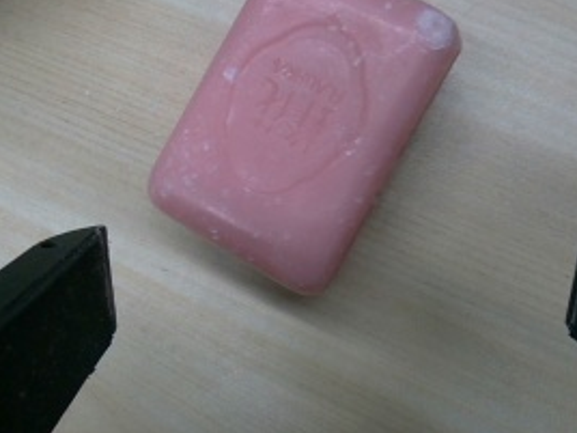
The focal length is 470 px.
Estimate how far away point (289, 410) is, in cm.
14.2
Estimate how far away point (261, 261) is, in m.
0.12
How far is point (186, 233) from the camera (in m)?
0.15
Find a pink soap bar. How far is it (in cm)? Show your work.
Position in the image: (336, 54)
Endpoints: (211, 64), (393, 165)
Apparent size = sqrt((393 - 211)**2 + (165 - 64)**2) = 208 px
Actual size ~ 5.4 cm
Depth = focal length * actual size / apparent size = 470 * 5.4 / 208 = 12.2 cm
